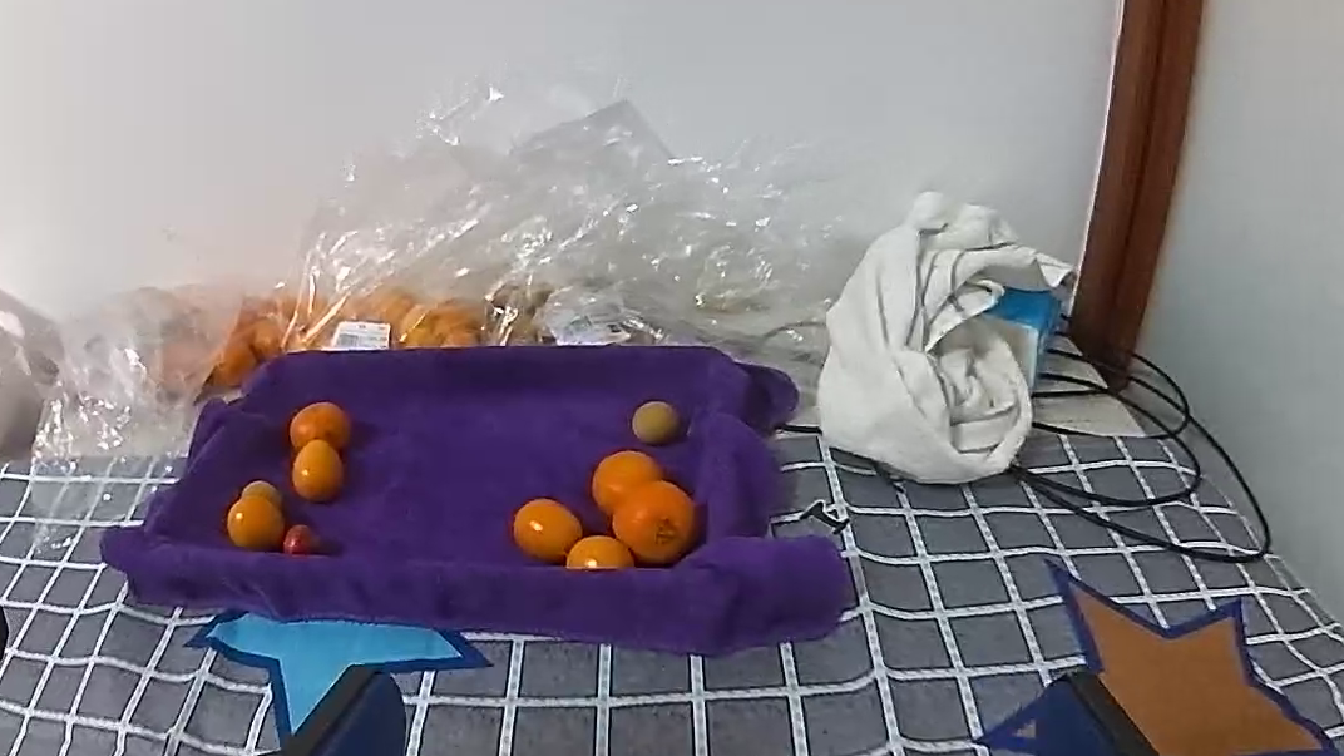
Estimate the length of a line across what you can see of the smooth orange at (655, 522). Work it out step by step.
Physical size ≈ 3.8 cm
Edges: (629, 549), (684, 494)
Apparent size = √((684 − 629)² + (549 − 494)²) = 78 px
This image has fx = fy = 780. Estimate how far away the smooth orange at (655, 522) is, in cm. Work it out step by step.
Distance = focal length × physical size ÷ apparent size = 780 × 3.8 ÷ 78 = 38.0 cm
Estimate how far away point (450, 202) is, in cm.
55.5
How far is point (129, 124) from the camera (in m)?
0.500
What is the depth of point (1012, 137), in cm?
59.3
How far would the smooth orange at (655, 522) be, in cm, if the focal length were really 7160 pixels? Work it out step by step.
Distance = focal length × physical size ÷ apparent size = 7160 × 3.8 ÷ 78 = 348.8 cm
